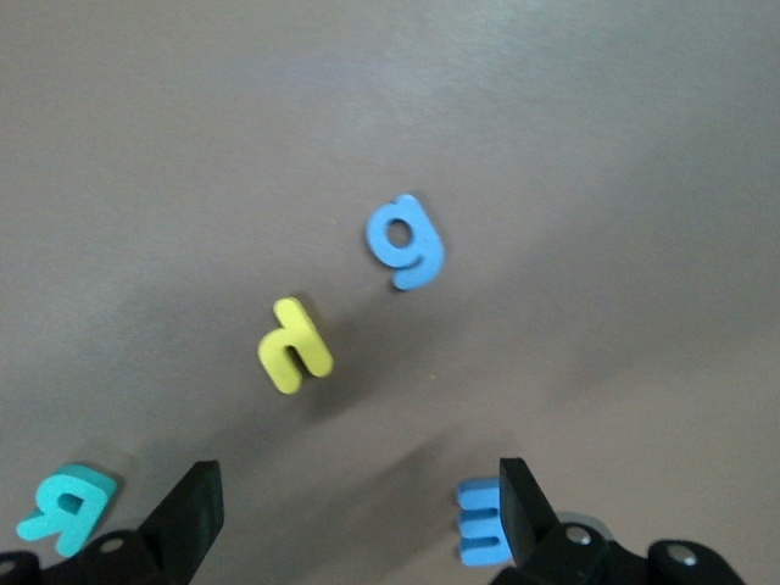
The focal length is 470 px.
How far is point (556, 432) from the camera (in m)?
0.201
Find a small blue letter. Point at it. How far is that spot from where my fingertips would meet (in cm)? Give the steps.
Where the fingertips would meet: at (361, 466), depth ≈ 16.4 cm
Small blue letter: at (418, 261), depth ≈ 18.1 cm
Ahead = object depth - fingertip depth = 18.1 - 16.4 = 1.7 cm
Right of the fingertips ≈ 2.1 cm
Down from the fingertips ≈ -7.2 cm
Total distance = √(ahead² + right² + down²) = √(1.7² + 2.1² + (-7.2)²) = 7.7 cm
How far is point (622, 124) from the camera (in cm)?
18.0
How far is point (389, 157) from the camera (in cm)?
17.7
